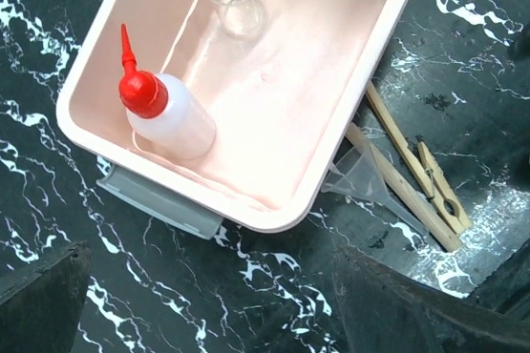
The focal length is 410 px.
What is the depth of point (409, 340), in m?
0.092
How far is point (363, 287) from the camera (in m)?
0.120
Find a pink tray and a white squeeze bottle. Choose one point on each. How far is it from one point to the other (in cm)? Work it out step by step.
Pink tray: at (278, 84), depth ≈ 43.4 cm
White squeeze bottle: at (168, 117), depth ≈ 34.7 cm
Difference across the image ≈ 11.8 cm
Depth difference = 43.4 - 34.7 = 8.7 cm
Total distance = √(difference across the image² + depth difference²) = √(11.8² + 8.7²) = 14.7 cm
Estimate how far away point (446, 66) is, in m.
0.396
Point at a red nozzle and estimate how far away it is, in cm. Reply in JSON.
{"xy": [143, 91], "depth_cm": 31.3}
